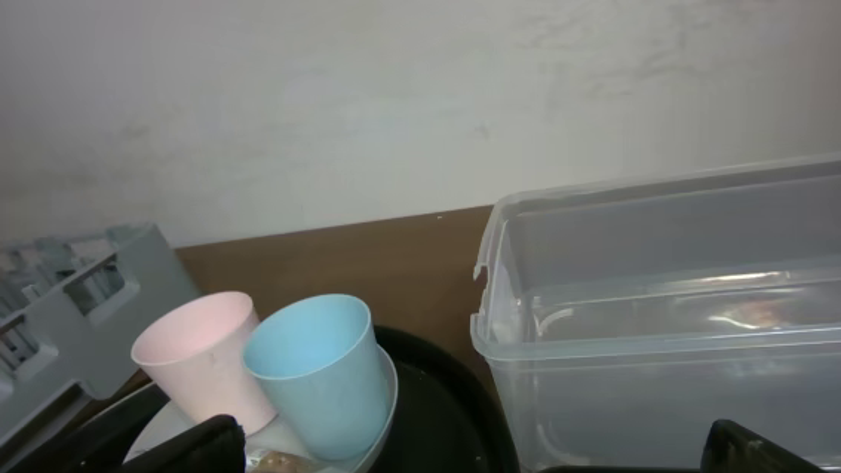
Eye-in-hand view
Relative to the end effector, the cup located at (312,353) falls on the left.
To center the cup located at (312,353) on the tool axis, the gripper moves 10.6 cm to the left and 11.5 cm down.
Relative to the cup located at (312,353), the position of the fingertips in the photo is lower.
